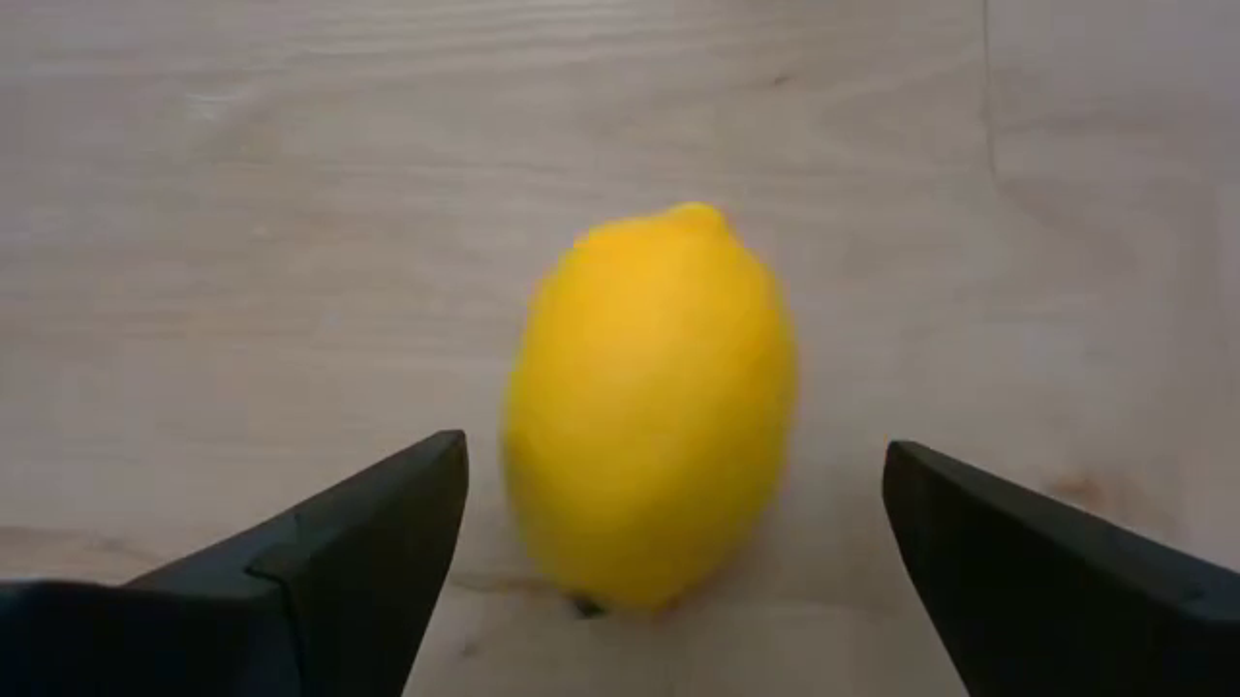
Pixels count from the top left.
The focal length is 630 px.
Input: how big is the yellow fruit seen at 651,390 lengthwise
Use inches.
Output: 2.8 in
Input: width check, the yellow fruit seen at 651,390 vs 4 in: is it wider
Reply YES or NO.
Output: NO
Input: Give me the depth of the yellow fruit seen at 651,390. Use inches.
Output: 3.7 in
